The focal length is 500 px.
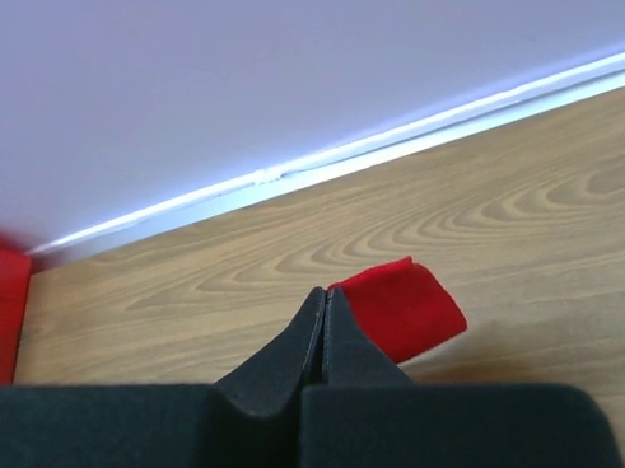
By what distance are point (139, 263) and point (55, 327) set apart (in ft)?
0.476

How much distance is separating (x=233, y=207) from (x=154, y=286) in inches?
4.56

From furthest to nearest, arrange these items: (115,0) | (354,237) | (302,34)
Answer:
(354,237) > (302,34) > (115,0)

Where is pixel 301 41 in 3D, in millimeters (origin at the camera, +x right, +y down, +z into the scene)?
(-7, -116, 301)

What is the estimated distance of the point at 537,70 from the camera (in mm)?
323

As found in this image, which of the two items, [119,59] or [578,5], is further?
[119,59]

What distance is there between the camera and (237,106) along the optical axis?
36.6 centimetres

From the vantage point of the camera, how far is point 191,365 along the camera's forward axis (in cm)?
44.1

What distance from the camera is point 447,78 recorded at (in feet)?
1.098

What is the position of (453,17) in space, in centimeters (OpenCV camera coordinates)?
(8.1, -12.5, 28.1)

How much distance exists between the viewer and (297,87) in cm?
34.4

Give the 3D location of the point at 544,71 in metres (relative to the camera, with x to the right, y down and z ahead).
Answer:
(0.155, -0.109, 0.323)

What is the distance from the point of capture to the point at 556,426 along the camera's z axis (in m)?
0.031

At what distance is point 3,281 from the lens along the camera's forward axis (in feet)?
1.969

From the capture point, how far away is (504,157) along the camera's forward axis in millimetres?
328

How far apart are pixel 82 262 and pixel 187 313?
19.3cm

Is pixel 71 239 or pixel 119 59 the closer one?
pixel 119 59

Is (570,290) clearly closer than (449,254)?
Yes

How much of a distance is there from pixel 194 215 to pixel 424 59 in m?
0.272

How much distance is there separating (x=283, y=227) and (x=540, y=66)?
0.750ft

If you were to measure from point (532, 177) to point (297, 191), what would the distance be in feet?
0.625

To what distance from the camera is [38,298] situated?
2.003 ft

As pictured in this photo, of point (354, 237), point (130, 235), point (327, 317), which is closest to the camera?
point (327, 317)
